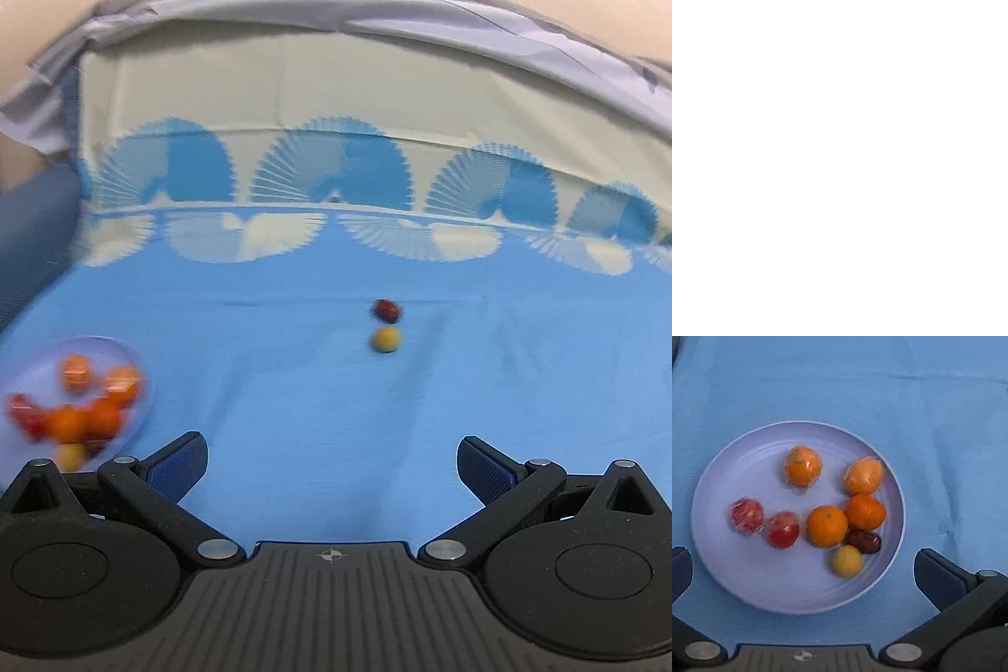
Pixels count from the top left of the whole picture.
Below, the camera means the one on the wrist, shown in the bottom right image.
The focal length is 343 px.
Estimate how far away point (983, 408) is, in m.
0.409
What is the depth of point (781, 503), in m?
0.336
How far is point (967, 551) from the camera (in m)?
0.307
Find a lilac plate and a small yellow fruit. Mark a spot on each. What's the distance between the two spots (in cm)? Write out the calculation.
Lilac plate: pixel (733, 479), depth ≈ 34.6 cm
Small yellow fruit: pixel (846, 561), depth ≈ 28.9 cm
Difference in the image plane ≈ 13.1 cm
Depth difference = 34.6 - 28.9 = 5.7 cm
Total distance = sqrt(difference in the image plane^2 + depth difference^2) = sqrt(13.1^2 + 5.7^2) = 14.3 cm
